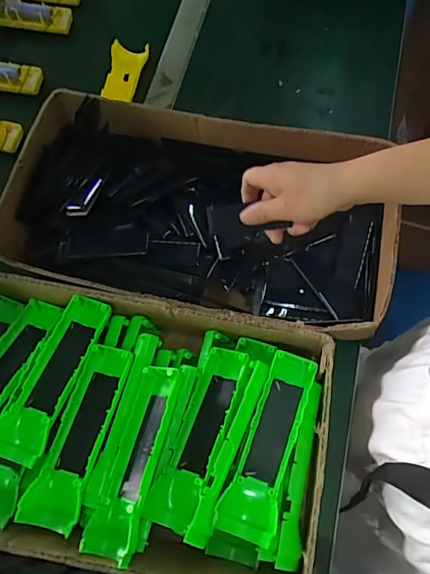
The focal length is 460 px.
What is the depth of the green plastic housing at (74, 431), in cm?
42.9
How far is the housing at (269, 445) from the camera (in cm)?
41.8
